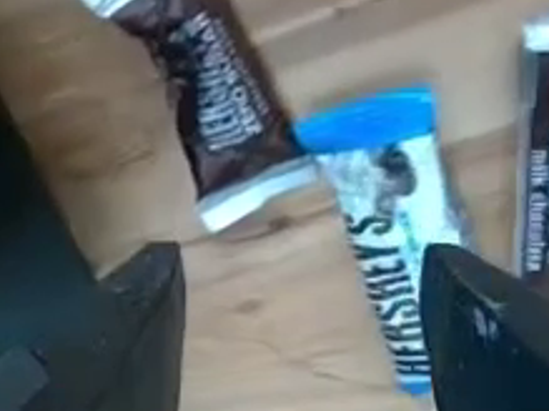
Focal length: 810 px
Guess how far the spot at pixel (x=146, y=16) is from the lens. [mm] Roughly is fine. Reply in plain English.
Relative to the camera, the spot at pixel (x=146, y=16) sits at a depth of 193 millimeters.
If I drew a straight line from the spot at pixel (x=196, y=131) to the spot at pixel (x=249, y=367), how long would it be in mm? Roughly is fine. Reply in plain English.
Straight-line distance, the spot at pixel (x=196, y=131) to the spot at pixel (x=249, y=367): 83 millimeters.
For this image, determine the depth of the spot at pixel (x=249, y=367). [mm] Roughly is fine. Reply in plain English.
Seen from the camera, the spot at pixel (x=249, y=367) lies at a depth of 250 millimeters.
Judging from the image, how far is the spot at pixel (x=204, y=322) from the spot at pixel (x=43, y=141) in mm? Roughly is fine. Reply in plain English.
A string stretched from the spot at pixel (x=204, y=322) to the spot at pixel (x=43, y=141) would measure 71 millimeters.
